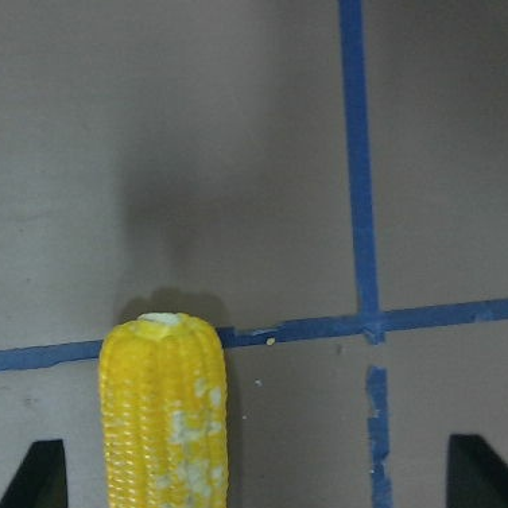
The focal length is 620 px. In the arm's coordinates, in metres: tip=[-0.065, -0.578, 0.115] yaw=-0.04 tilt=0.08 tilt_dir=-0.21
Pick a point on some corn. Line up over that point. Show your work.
Corn: pixel (162, 360)
Spot straight below the gripper: (219, 345)
Error right in the image ≈ -0.023 m
Error up in the image ≈ -0.002 m
Image right, in the arm's axes = (cos(yaw), sin(yaw)) = (cos(-0.04), sin(-0.04)) = (0.999, -0.040)
Image up, in the arm's axes = (-sin(yaw), cos(yaw)) = (0.040, 0.999)
Move = error right × image right + error up × image up = -0.023 × (0.999, -0.040) + (-0.002) × (0.040, 0.999) = (-0.023, -0.001) m
New position = tip + move = (-0.065, -0.578) + (-0.023, -0.001) = (-0.088, -0.579) m
Distance to move = √((-0.023)² + (-0.001)²) = 0.023 m
Lined up to begin with (within 0.02 m)? 0.023 ≥ 0.02, so no
